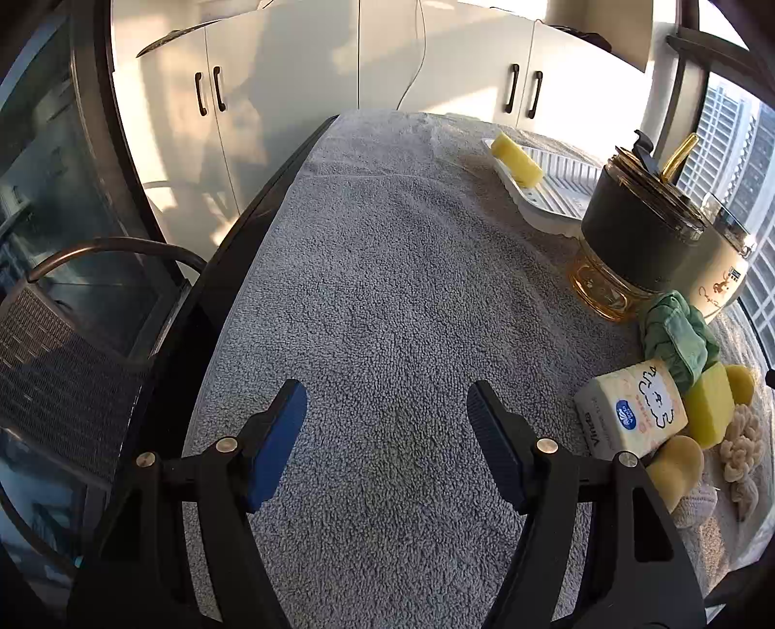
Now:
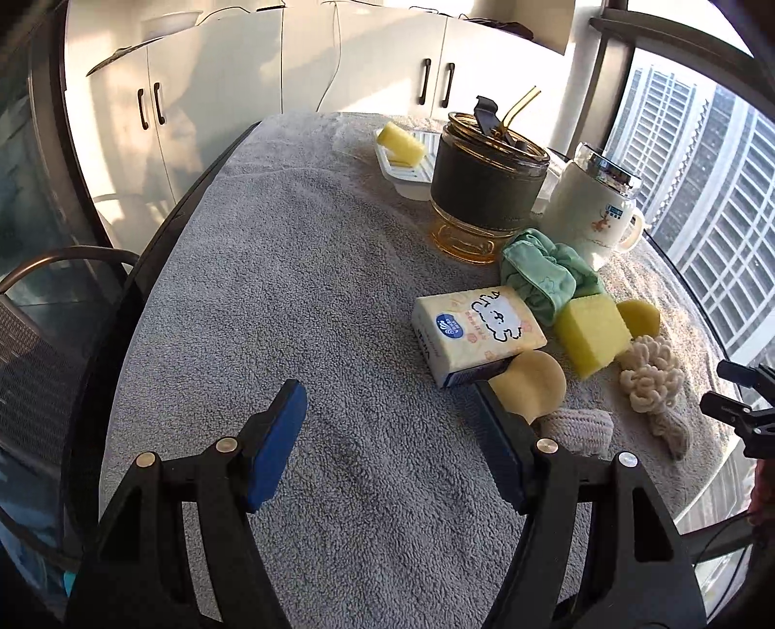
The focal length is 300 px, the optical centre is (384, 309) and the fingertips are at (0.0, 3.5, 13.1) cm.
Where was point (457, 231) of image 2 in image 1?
[600, 280]
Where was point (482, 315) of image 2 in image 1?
[647, 398]
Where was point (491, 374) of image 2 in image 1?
[649, 461]
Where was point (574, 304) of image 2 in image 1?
[705, 377]
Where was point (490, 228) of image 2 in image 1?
[638, 286]
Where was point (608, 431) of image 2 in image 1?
[713, 507]
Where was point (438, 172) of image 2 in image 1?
[594, 210]
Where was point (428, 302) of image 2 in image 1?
[605, 384]
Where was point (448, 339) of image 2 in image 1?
[626, 431]
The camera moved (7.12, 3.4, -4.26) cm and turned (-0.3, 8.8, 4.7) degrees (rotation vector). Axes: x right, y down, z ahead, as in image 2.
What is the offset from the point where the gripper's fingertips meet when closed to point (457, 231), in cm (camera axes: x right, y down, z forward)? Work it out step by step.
Match in image 1: (600, 280)
Lens distortion: too large to triangulate
Depth ≈ 22.7 cm
Right of the camera ≈ 5.8 cm
Down from the camera ≈ -6.2 cm
From the fingertips = (right, down, depth) - fingertips = (5.8, -6.2, 22.7) - (0.0, 3.5, 13.1) = (5.8, -9.7, 9.6) cm
If I closed now, would that point be between the fingertips? no
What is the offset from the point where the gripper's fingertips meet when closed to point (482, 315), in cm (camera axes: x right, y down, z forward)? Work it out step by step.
Match in image 1: (647, 398)
Lens distortion: too large to triangulate
Depth ≈ 17.7 cm
Right of the camera ≈ 6.0 cm
Down from the camera ≈ 0.4 cm
From the fingertips = (right, down, depth) - fingertips = (6.0, 0.4, 17.7) - (0.0, 3.5, 13.1) = (6.0, -3.1, 4.6) cm
If I closed now, would that point be between the fingertips? no
